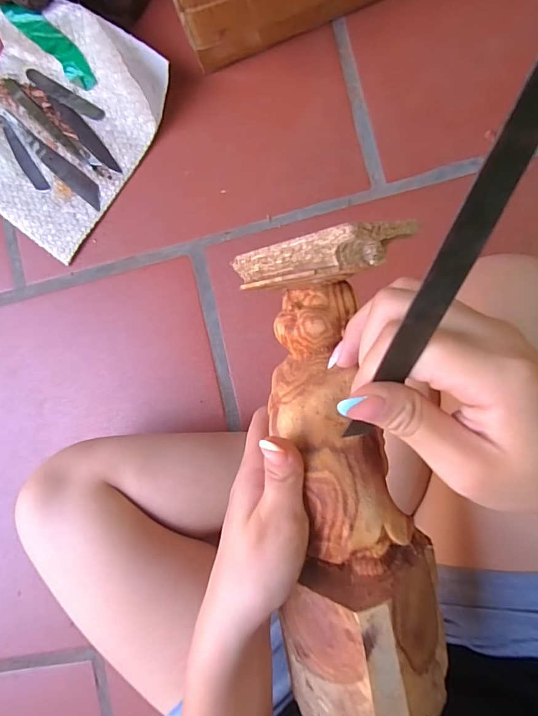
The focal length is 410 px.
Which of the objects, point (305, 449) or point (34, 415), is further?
point (34, 415)

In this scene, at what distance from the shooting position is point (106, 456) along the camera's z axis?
419 mm

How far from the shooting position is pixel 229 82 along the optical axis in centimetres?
57.1

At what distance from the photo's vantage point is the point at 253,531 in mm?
212

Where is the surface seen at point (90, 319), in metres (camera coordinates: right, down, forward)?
(-0.253, -0.054, 0.573)

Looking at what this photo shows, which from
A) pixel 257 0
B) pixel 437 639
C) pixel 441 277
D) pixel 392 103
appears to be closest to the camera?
pixel 441 277

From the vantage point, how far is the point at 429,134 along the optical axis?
1.715 feet

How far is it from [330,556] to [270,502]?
0.175 ft

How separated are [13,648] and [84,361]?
1.374 ft

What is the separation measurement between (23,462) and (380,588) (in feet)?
1.78

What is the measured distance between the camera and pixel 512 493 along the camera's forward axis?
0.16 m

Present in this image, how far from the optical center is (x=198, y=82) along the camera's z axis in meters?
0.57

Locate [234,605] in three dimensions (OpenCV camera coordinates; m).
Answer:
(-0.018, 0.129, 0.211)

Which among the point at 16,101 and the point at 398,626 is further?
the point at 16,101

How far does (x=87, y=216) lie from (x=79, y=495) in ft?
1.27

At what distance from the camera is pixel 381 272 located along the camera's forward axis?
51.6 cm

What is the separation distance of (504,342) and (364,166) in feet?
1.50

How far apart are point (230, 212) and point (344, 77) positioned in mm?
232

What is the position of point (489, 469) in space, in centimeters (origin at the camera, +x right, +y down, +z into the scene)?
(8.2, 4.2, 15.4)

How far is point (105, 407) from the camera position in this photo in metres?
0.56

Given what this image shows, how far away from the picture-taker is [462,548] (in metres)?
0.34

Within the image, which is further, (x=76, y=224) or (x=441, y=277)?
(x=76, y=224)

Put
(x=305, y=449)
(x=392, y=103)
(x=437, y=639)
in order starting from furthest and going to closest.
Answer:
(x=392, y=103) > (x=437, y=639) > (x=305, y=449)
